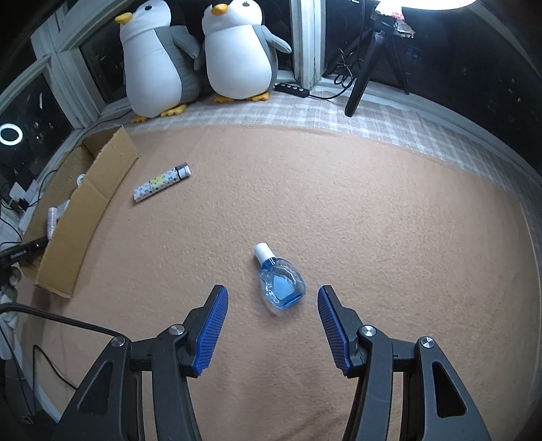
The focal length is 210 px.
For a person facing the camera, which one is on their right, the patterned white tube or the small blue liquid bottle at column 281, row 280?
The patterned white tube.

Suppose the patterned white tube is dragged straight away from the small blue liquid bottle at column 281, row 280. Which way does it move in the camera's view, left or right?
Left.

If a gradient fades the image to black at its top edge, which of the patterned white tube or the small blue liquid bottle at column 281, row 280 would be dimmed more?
The patterned white tube.

